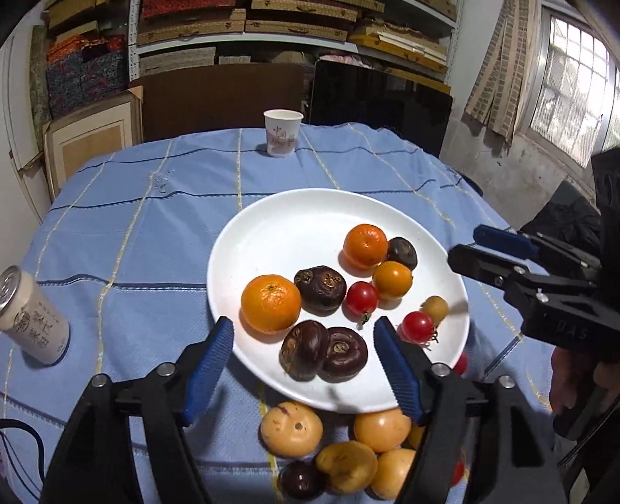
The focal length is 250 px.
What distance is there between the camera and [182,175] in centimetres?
36.3

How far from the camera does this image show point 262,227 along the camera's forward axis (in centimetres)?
26.4

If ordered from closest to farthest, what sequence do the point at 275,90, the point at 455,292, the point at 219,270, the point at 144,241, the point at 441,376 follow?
1. the point at 441,376
2. the point at 219,270
3. the point at 455,292
4. the point at 144,241
5. the point at 275,90

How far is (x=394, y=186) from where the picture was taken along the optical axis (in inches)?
16.79

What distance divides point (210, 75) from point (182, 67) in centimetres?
16.6

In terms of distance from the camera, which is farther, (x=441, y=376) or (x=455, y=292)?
(x=455, y=292)

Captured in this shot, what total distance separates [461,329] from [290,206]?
0.229 meters

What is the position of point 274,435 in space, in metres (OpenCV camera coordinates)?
(-0.021, 0.113, 0.121)

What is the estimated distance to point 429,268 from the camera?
0.874ft

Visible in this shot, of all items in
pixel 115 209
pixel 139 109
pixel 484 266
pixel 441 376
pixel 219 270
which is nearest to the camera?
pixel 441 376

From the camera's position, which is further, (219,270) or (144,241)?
(144,241)

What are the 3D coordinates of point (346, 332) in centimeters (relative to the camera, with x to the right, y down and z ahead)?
(2.8, 6.2, 18.4)

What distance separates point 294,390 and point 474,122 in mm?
1823

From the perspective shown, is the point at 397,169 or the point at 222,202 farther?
the point at 397,169

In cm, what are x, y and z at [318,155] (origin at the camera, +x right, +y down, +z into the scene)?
(1.7, -19.7, 47.6)

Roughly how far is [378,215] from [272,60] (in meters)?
1.234

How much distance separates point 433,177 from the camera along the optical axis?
18.97 inches

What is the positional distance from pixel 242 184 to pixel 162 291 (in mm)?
212

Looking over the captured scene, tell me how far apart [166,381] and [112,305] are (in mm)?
188

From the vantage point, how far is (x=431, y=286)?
0.829 feet

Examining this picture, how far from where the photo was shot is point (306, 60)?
1.046m

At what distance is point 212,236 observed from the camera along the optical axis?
274 mm

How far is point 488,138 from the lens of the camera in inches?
45.61
